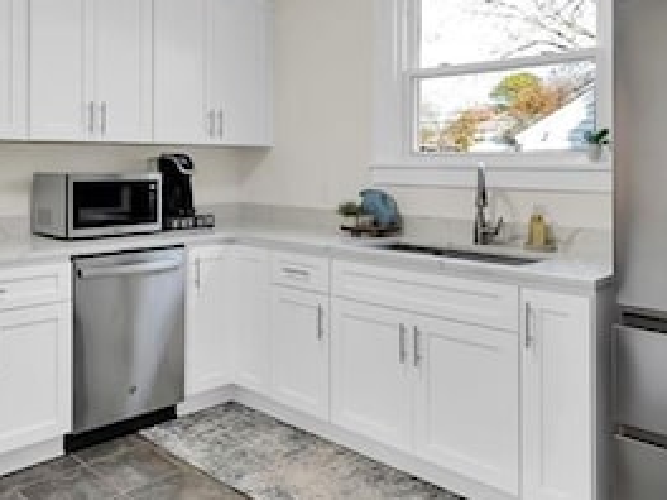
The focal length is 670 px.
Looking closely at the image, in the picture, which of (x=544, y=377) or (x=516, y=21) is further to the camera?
(x=516, y=21)

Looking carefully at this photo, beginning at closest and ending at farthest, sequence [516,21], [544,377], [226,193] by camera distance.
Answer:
[544,377] → [516,21] → [226,193]

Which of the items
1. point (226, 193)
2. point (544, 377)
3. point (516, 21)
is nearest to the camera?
point (544, 377)

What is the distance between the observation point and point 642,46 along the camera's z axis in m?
2.22

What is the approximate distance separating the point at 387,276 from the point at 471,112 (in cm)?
99

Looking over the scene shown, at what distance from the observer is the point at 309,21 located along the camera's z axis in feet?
12.7

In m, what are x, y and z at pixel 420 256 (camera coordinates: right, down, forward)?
(0.33, 0.01, 2.87)

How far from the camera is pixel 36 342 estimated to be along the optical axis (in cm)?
281

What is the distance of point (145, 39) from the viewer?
3.36 m

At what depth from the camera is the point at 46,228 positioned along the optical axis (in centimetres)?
317

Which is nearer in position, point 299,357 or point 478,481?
point 478,481

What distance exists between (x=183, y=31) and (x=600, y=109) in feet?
6.93

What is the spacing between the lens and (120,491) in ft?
9.04

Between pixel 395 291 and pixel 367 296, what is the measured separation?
15cm

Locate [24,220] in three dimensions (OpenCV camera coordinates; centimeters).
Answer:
(-160, -15, 328)

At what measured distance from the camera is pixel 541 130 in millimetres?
3164

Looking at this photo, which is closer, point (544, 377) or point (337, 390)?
point (544, 377)

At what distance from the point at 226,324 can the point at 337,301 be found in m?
0.73

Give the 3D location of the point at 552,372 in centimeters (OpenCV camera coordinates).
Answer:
(73, 40, 257)

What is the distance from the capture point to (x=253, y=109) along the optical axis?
4.00m

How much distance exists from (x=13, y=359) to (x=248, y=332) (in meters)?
1.24

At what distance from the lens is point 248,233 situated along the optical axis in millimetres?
3643

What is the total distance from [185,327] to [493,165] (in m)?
1.68
